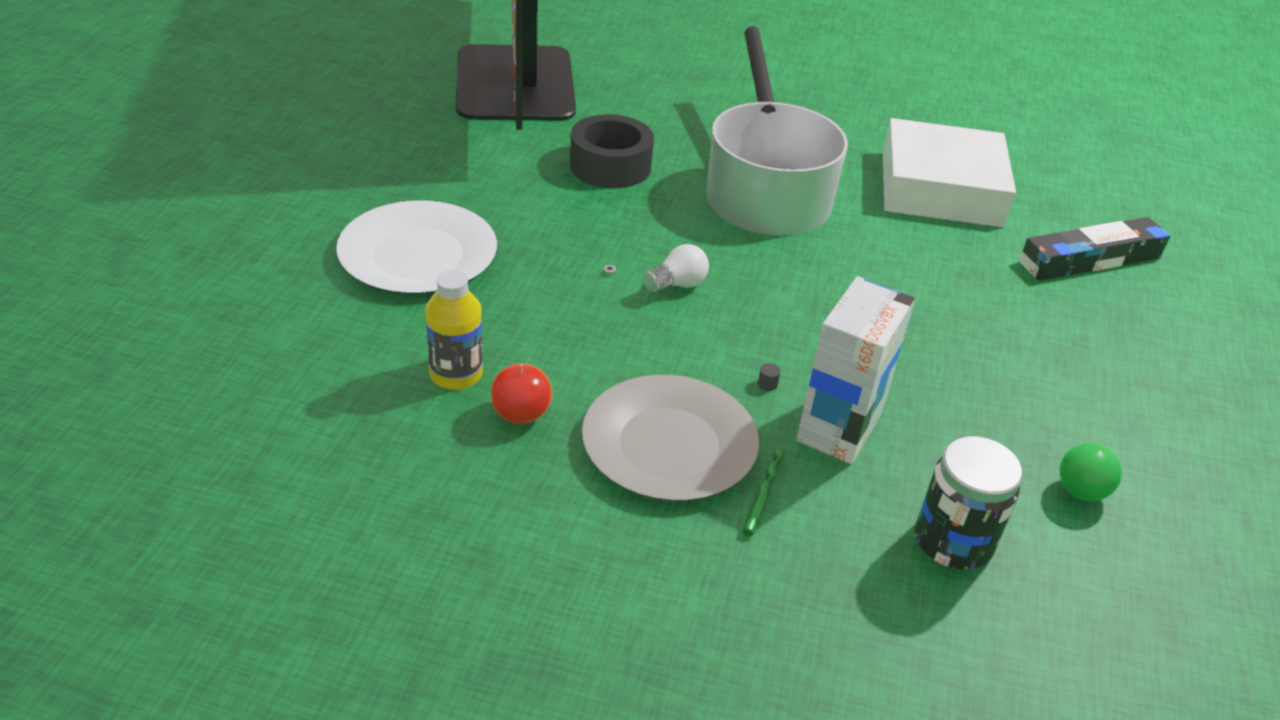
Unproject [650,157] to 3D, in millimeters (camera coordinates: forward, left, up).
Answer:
(1504, -14, 266)

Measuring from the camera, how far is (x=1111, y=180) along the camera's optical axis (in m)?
1.603

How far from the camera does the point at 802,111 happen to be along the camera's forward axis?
1499 millimetres

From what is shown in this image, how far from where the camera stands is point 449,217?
1.397m

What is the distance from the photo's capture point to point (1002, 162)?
1509mm

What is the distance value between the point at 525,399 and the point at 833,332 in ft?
0.991

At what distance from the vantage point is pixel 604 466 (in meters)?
1.094

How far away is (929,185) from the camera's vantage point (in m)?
1.466

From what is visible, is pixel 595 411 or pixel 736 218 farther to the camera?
pixel 736 218

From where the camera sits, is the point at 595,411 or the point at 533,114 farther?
the point at 533,114

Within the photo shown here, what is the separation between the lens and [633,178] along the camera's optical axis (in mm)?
1495

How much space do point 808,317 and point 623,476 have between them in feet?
1.143

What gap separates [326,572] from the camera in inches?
39.16

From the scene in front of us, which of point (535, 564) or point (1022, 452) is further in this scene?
point (1022, 452)

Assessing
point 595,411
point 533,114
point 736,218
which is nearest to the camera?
point 595,411

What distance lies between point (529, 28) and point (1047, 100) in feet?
2.644

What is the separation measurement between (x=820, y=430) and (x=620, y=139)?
23.25 inches

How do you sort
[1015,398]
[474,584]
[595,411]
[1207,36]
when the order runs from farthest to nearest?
[1207,36] → [1015,398] → [595,411] → [474,584]

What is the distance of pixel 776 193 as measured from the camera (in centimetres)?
139.8

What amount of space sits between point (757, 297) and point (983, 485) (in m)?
0.428

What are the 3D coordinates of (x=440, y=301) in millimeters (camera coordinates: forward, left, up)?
(1126, 196, 57)

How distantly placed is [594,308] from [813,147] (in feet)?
1.372

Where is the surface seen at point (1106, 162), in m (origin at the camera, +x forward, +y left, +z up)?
(1.640, -0.668, 0.283)
